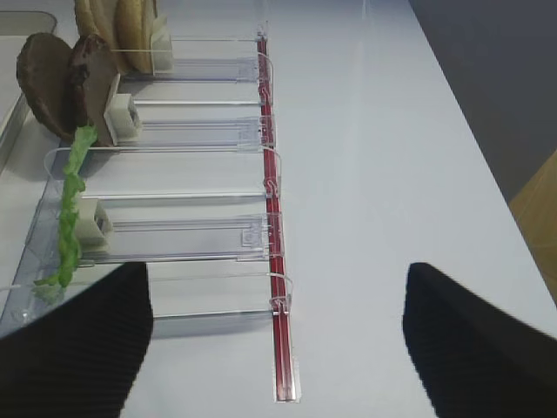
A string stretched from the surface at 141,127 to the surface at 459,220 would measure 293 millimeters.
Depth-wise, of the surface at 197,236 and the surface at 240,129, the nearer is the surface at 197,236.
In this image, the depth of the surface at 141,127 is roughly 393 millimeters.
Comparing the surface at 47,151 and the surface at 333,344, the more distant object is the surface at 47,151.
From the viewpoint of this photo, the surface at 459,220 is 357 millimeters away.
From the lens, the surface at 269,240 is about 333 millimeters away.
